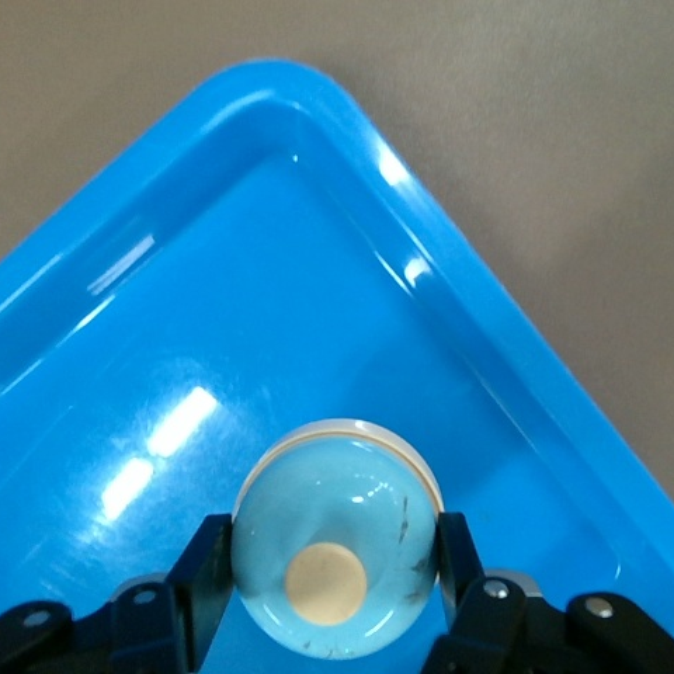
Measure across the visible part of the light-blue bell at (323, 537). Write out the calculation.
True size ~ 5.2 cm
Opposite edges: (233, 528), (433, 549)
Apparent size = sqrt((433 - 233)**2 + (549 - 528)**2) = 201 px
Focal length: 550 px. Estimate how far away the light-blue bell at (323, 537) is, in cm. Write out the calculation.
Distance = focal length * true size / apparent size = 550 * 5.2 / 201 = 14.2 cm
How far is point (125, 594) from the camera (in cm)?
11.2
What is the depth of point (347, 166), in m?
0.182
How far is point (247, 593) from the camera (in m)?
0.139
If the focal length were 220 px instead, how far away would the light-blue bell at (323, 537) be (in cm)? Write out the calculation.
Distance = focal length * true size / apparent size = 220 * 5.2 / 201 = 5.7 cm
